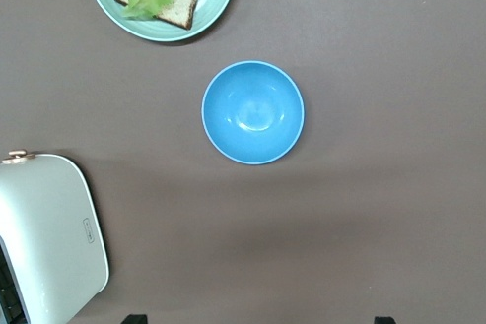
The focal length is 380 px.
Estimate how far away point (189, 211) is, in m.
0.586
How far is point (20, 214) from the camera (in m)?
0.423
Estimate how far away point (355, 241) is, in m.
0.592
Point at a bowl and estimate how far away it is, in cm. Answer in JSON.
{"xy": [251, 111], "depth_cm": 53.4}
